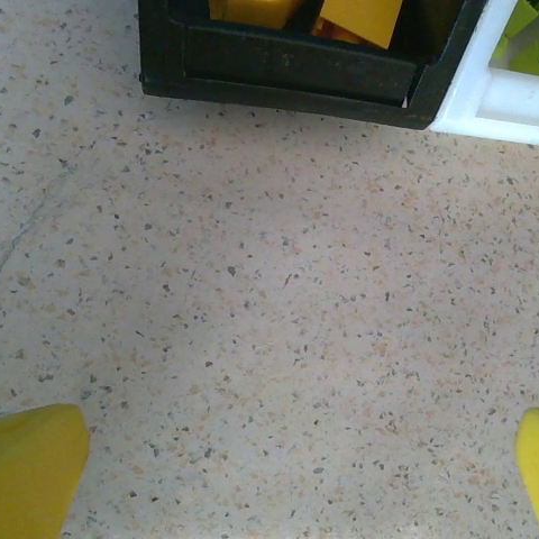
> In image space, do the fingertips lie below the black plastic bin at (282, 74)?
Yes.
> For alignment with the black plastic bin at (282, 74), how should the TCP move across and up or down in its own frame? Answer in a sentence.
The offset is 0.3 in to the left and 2.5 in up.
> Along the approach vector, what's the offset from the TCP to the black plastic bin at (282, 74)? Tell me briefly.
Looks like 4.3 in.
